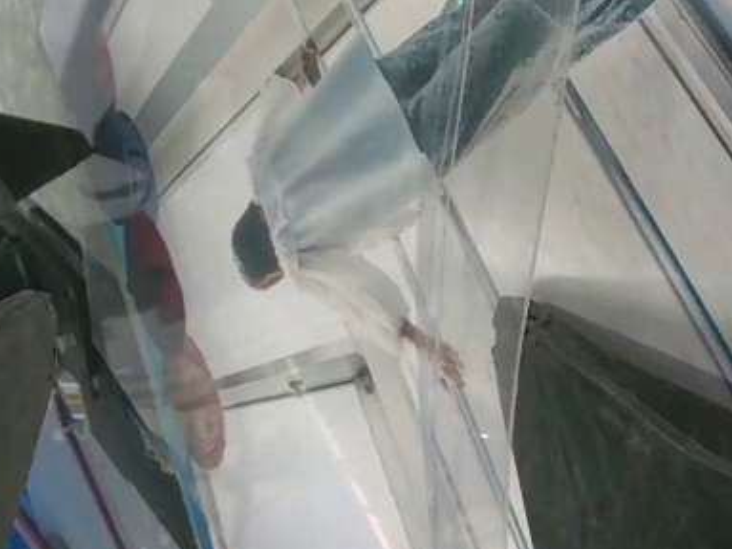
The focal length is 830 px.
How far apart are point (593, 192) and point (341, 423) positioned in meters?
0.11

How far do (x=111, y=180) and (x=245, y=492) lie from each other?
13.6 cm

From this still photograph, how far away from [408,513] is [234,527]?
12.9 centimetres

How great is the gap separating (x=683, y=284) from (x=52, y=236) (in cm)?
41.8

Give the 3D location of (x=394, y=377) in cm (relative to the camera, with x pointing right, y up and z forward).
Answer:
(0.6, -2.4, 19.6)

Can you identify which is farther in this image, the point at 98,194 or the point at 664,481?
the point at 98,194

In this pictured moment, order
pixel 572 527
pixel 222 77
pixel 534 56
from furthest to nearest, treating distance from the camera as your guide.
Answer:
pixel 222 77
pixel 534 56
pixel 572 527

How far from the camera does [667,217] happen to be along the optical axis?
12.3 cm

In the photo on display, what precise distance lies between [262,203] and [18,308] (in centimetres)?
10.5

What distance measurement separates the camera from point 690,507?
3.08 inches

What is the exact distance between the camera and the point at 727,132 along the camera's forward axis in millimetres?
111

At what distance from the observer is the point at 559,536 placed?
118 mm

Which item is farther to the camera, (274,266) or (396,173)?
(274,266)

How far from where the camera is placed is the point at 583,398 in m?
0.11

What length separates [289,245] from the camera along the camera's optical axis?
221 millimetres

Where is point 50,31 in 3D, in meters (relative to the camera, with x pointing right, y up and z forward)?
(-0.139, 0.106, 0.347)

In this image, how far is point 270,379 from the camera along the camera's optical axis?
0.833 feet

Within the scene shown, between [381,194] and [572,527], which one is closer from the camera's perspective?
[572,527]

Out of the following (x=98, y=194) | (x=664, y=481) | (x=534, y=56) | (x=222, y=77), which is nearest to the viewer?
(x=664, y=481)

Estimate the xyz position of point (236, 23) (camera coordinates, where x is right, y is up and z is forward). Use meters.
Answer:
(-0.034, 0.066, 0.211)

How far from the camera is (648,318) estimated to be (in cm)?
13.1

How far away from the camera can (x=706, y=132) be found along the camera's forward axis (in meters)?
0.11

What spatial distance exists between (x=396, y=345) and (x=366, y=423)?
0.100 feet
